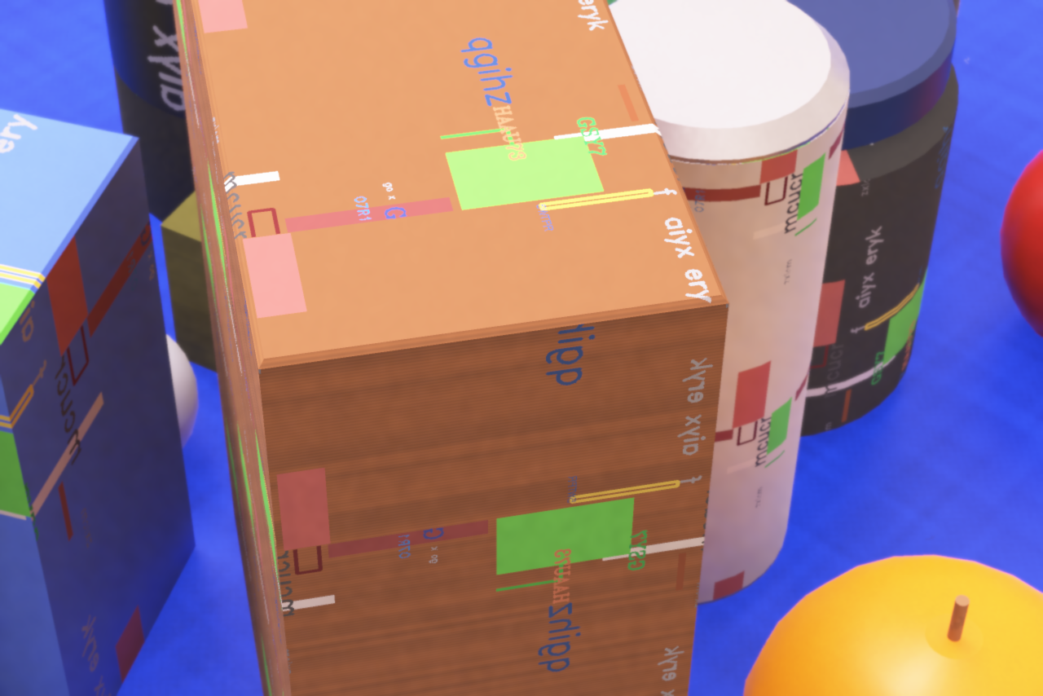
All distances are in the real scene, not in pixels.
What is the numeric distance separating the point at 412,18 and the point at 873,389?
0.799 feet

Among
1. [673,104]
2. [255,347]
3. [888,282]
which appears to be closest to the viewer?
[255,347]

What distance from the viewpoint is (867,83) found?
1.507 ft

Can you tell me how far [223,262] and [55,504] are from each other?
108 mm

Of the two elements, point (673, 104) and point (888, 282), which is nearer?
point (673, 104)

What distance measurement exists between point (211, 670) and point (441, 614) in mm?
193

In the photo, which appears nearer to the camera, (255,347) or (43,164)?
(255,347)

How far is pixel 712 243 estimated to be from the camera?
1.353ft

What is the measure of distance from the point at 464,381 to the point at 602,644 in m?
0.058

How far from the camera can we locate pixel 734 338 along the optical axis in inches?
16.96

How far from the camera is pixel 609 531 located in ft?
0.957

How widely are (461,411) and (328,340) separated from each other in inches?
0.79

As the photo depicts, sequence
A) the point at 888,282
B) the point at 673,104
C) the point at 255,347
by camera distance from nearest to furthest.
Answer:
the point at 255,347 < the point at 673,104 < the point at 888,282

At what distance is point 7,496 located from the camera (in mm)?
406

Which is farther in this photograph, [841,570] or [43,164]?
[841,570]

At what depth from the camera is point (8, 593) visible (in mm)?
427

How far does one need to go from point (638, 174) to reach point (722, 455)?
179mm

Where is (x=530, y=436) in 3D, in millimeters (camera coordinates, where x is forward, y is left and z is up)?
(276, -1, -11)

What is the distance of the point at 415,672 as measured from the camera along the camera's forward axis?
0.997 ft

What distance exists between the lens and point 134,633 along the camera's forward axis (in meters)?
0.475

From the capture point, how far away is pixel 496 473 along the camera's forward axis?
27.9cm

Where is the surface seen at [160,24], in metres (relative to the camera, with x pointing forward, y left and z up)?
(0.530, 0.085, 0.076)

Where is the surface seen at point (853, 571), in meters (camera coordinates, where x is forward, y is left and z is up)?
(0.428, -0.063, -0.043)
